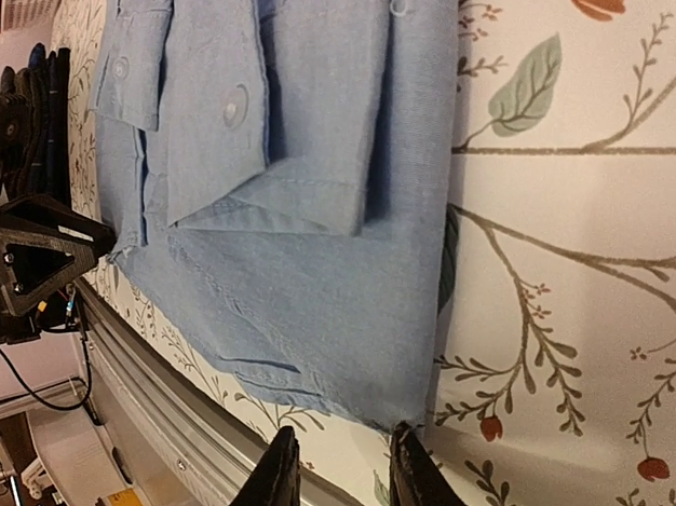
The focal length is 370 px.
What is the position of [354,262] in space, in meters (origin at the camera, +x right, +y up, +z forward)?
(0.004, -0.002, 0.089)

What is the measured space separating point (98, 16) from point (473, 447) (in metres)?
0.388

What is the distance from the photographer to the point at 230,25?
94 millimetres

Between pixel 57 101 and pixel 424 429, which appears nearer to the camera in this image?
pixel 424 429

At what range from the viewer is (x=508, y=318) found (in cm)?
7.3

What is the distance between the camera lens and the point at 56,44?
418 mm

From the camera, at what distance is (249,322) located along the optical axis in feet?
0.392

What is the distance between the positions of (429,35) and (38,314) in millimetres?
600

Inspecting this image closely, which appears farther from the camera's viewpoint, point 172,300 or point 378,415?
point 172,300

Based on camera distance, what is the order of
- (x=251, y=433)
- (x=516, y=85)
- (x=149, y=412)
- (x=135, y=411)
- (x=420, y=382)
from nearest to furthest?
(x=516, y=85)
(x=420, y=382)
(x=251, y=433)
(x=149, y=412)
(x=135, y=411)

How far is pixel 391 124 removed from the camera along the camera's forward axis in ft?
0.233

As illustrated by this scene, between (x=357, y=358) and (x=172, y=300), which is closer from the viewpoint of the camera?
(x=357, y=358)

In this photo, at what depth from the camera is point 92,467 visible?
57.1 centimetres

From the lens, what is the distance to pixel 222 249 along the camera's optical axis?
0.398ft

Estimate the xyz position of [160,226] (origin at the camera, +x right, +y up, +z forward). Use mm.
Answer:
(-85, 13, 162)

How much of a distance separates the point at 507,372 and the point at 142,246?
0.185m

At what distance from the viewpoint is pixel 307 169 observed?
0.081 metres

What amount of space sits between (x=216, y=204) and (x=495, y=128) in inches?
3.29

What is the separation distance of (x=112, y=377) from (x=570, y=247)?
1.489ft

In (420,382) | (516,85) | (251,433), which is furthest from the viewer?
(251,433)

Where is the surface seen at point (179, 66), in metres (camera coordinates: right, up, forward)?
(-0.061, 0.071, 0.120)

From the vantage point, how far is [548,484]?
0.070m
